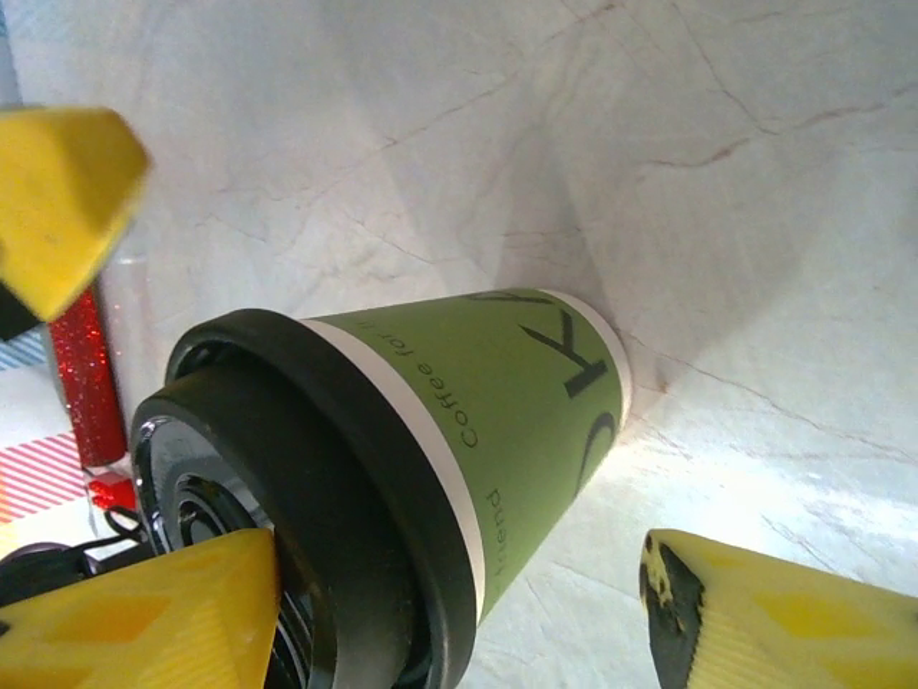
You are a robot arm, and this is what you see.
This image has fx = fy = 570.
The Euclidean distance from the gripper fingertips to the green paper cup at pixel x=474, y=431 is 2.3 cm.
The left/right gap between the gripper fingers and the black lid at pixel x=287, y=503 measures 2.6 cm to the left.
To bring the jaws onto the black lid at pixel x=287, y=503 vertically in the wrist view, the gripper should travel 1.4 cm up.
